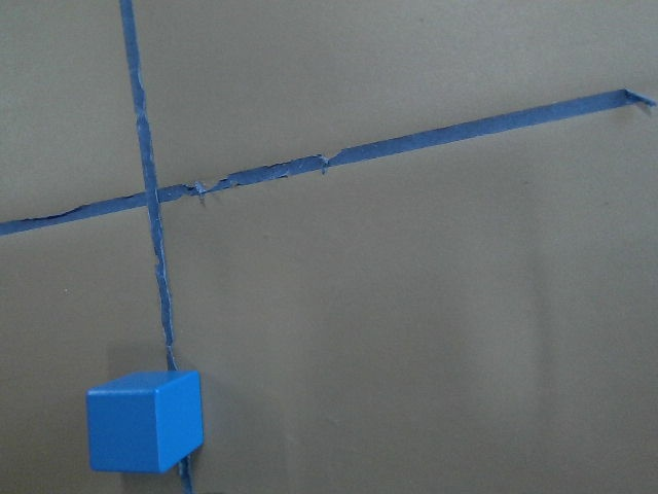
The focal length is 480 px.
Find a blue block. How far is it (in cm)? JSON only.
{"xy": [145, 424], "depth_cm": 27.7}
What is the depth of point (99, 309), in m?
0.344
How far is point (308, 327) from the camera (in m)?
0.309
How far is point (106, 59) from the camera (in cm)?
34.9
